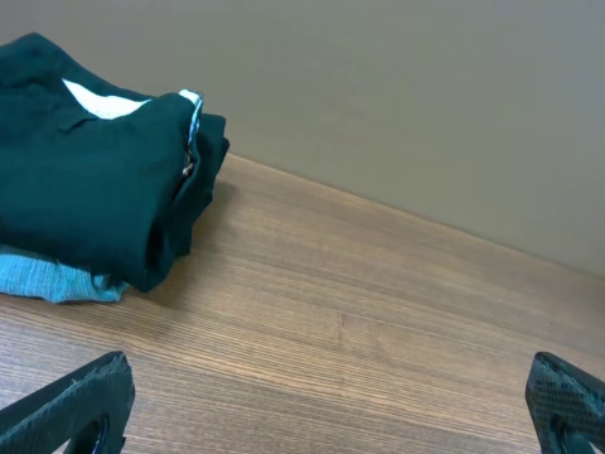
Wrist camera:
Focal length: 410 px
[request] Please compute the straight-line distance between the point at (88, 155) and the point at (497, 100).
[A] 1726 mm [B] 1143 mm [C] 502 mm [D] 758 mm
[reply] [C]
[request] Is the point at (497, 100) nearer to the point the photo was taken from than the point at (364, 386)?
[A] No [B] Yes
[reply] [A]
[request] What's the camera depth reading for the point at (88, 155)?
[A] 311 mm [B] 203 mm
[reply] [A]
[request] I want to know how far the point at (198, 339) is from the camera.
[A] 313 mm [B] 179 mm [C] 102 mm [D] 59 mm
[reply] [A]
[request] How much farther from the camera is the point at (472, 226) than the point at (48, 242)?
[A] 256 mm [B] 597 mm [C] 391 mm
[reply] [C]
